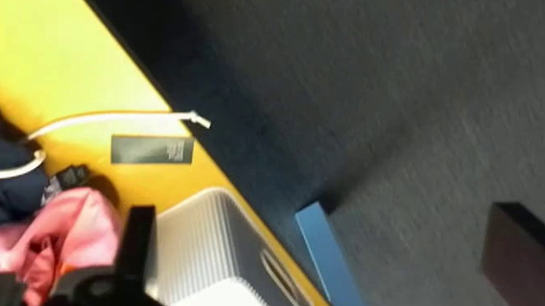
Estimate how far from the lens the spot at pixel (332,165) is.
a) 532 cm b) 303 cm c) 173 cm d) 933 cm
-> c
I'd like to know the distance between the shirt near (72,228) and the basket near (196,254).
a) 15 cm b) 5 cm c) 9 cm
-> a
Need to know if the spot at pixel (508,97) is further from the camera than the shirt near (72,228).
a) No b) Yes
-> b
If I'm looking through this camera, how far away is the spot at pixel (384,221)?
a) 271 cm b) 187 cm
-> b
